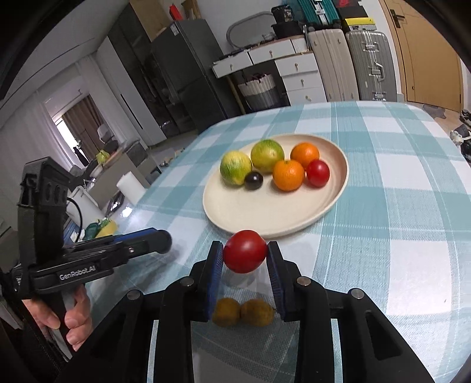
> distance from the red tomato @ (245, 251) to the plate @ (250, 212) in millimeters? A rough figure will do. Say it as you would aloud.
One hundred fourteen millimetres.
> I need the width of the red tomato. Answer in millimeters. A rough figure will do. Say it as you would aloud.
Thirty millimetres.
> Give me the range from the camera to the plate. Answer in millimeters. A rough figure will do. Say it as you would aloud.
Two hundred twenty-five millimetres.
> From where this photo was taken, how far away is the red tomato in millimeters? A rough figure will do. Say it as you would aloud.
One hundred thirteen millimetres.
